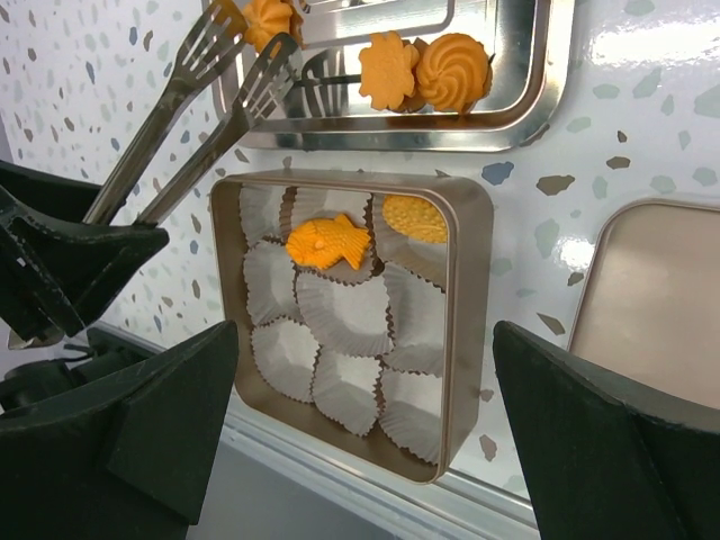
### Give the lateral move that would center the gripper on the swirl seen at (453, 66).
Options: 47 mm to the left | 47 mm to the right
47 mm to the right

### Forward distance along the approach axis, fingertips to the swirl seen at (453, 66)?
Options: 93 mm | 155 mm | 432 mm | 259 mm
155 mm

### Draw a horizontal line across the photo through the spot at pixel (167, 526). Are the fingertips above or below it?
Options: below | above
above

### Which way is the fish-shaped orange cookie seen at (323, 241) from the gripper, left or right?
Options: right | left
left

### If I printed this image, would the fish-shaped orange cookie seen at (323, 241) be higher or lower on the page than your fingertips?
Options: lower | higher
higher

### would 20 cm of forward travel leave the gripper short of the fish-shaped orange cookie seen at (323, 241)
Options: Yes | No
No

